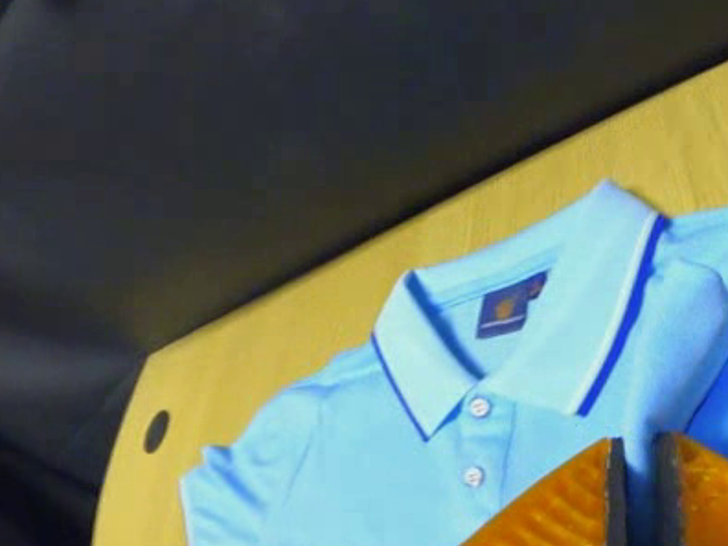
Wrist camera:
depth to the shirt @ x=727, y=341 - 5.8 in.
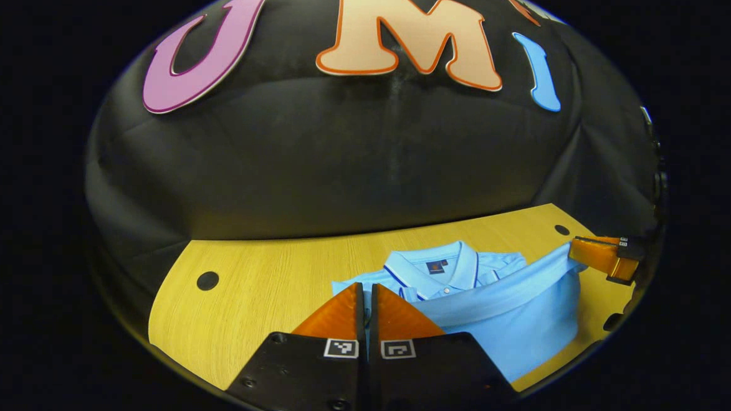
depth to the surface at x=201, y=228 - 12.1 in.
